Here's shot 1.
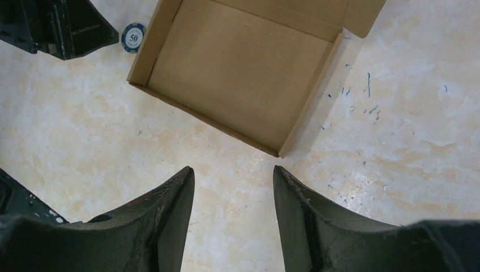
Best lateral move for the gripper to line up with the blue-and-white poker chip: left.
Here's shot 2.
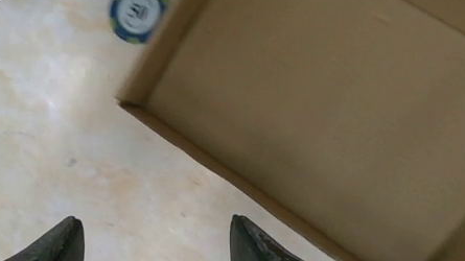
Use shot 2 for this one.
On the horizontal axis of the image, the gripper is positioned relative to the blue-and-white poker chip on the right.
